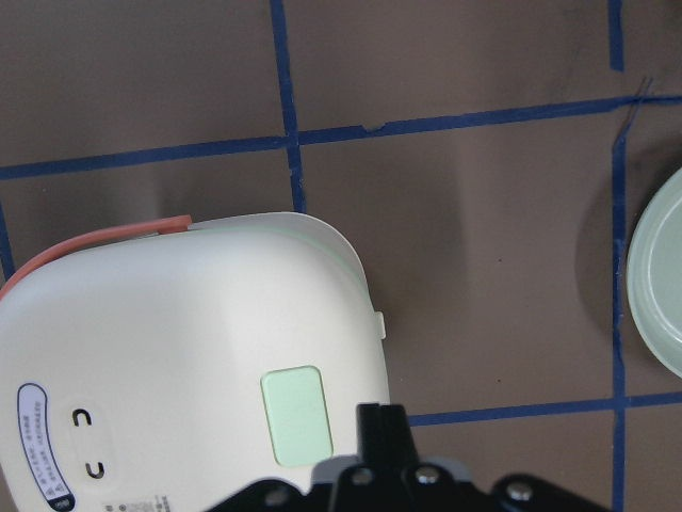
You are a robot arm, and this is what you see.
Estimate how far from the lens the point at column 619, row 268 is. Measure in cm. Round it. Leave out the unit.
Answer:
38
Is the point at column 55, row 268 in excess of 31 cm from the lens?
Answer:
No
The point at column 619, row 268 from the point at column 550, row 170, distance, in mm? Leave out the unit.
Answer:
96
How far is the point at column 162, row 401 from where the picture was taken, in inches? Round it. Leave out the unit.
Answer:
8
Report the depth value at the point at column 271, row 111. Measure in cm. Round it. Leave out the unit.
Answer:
37
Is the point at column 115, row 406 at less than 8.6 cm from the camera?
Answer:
No
